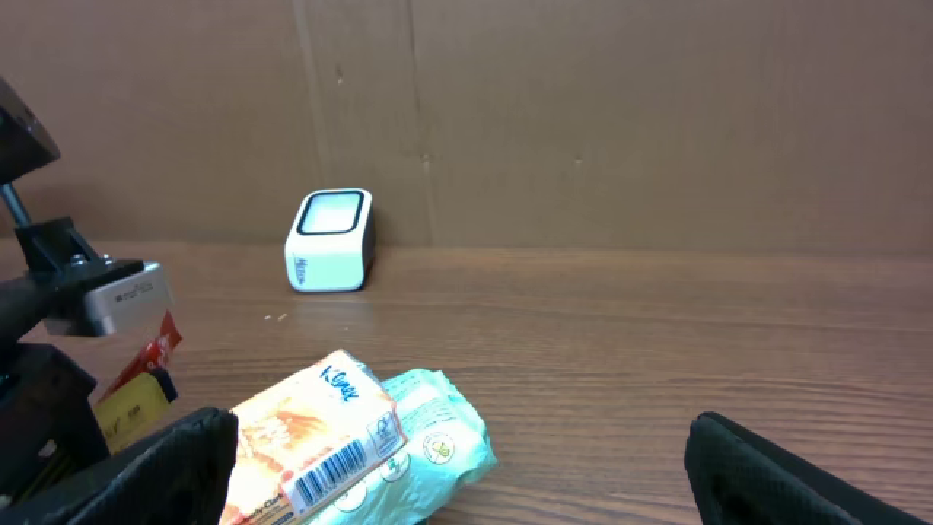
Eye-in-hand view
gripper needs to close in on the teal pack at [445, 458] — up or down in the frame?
down
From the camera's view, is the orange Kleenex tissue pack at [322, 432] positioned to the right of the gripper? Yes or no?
no
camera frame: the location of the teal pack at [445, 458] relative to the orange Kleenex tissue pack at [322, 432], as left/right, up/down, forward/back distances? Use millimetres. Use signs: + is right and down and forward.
(46, 14, 11)
